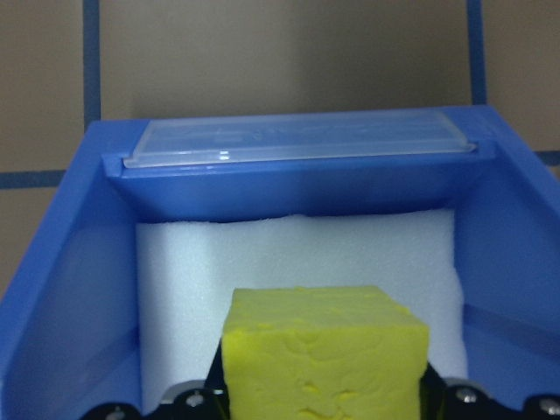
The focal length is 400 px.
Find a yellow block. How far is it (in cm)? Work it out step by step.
Pixel: (321, 353)
Endpoints: (222, 353), (426, 353)
Size in pixels = 426 - 222 = 204 px
Real size ≈ 6.1 cm
Depth = focal length × real size / size in pixels = 400 × 6.1 / 204 = 12.0 cm
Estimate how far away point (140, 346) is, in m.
0.234
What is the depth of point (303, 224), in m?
0.248
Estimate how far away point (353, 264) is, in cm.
24.5
